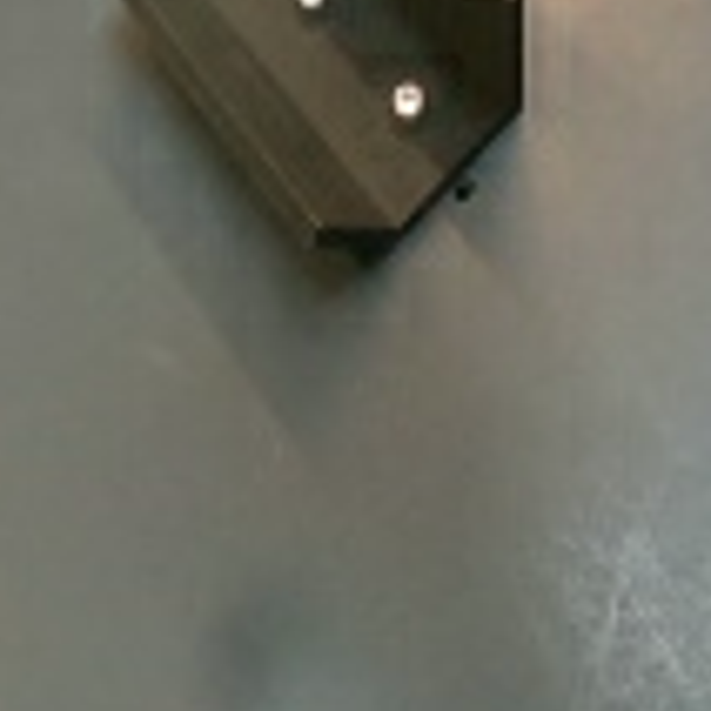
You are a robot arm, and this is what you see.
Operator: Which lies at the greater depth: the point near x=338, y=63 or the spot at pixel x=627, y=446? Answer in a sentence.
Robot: The point near x=338, y=63 is the more distant one.
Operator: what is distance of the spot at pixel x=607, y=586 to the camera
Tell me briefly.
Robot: Around 293 mm.
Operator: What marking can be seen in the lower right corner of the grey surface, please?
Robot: There is a patch of pale, scratch-like streaks there.
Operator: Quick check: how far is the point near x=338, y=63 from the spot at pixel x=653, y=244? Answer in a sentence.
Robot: It comes to 116 mm.
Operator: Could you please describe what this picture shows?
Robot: It is a blurry close-up of a dark, angular object with bright round spots on it, reaching in from the top edge over a plain grey surface.
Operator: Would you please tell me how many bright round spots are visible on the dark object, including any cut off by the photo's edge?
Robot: There are two, one of them cut off by the top edge.
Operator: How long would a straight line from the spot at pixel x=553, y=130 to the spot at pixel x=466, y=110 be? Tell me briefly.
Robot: Somewhere around 30 mm.
